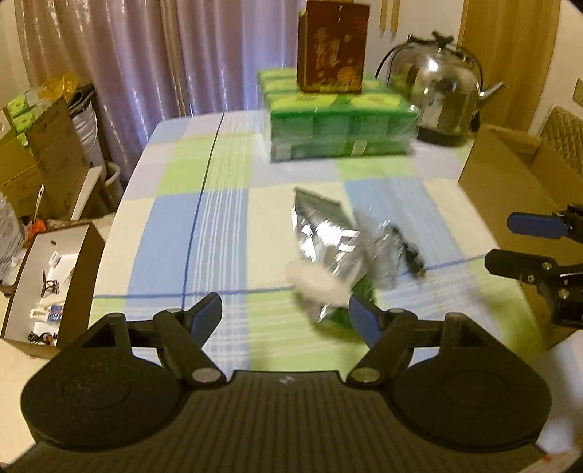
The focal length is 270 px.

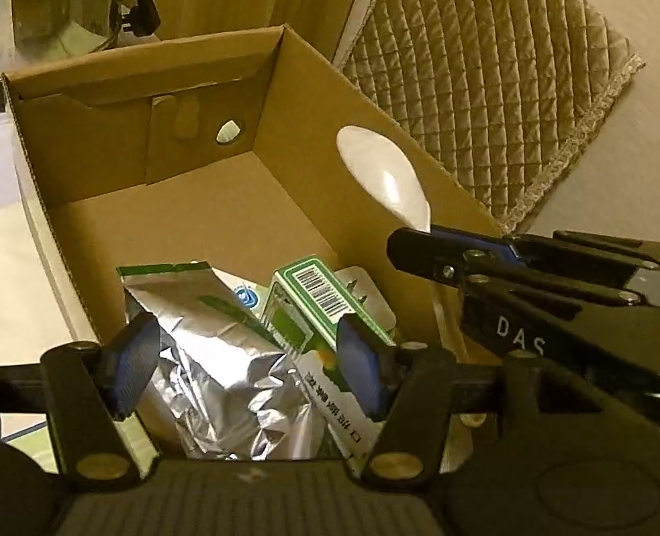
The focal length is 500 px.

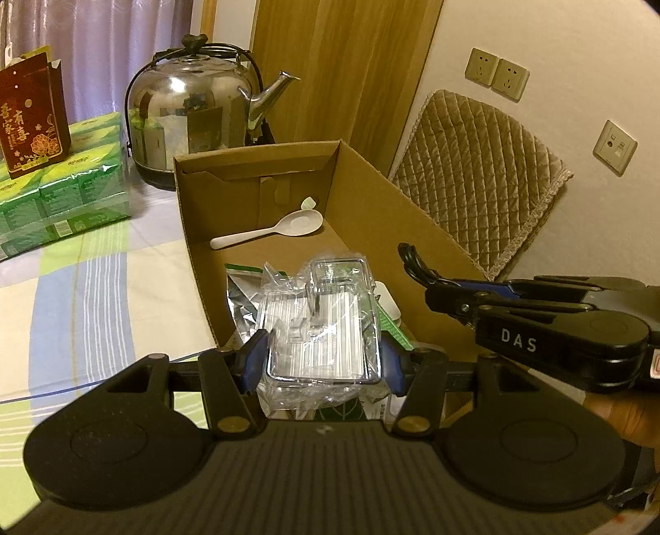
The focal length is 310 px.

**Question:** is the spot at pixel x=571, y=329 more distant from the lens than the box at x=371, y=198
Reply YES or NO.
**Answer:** NO

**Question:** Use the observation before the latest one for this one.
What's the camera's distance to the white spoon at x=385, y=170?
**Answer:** 222 millimetres

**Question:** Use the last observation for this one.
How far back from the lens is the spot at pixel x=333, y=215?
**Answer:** 430 millimetres

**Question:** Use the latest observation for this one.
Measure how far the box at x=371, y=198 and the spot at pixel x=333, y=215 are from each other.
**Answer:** 95 millimetres

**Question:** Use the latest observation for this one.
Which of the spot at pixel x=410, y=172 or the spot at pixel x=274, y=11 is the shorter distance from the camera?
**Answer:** The spot at pixel x=274, y=11

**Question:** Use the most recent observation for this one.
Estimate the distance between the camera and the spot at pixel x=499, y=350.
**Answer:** 117 millimetres

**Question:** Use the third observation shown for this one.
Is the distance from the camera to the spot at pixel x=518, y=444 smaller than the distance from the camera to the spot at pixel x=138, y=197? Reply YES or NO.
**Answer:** YES

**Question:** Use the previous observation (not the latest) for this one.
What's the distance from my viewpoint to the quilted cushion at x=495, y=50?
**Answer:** 628 millimetres

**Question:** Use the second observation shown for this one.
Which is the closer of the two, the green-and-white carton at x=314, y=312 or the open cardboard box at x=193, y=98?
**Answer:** The green-and-white carton

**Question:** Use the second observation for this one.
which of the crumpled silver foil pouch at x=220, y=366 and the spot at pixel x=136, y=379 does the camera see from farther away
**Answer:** The crumpled silver foil pouch at x=220, y=366

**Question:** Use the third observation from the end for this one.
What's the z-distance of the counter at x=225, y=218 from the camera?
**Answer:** 349 millimetres

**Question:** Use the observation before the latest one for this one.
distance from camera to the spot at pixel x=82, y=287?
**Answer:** 302 millimetres

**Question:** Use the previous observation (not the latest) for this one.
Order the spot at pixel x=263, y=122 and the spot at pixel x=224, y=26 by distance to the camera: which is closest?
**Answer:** The spot at pixel x=263, y=122

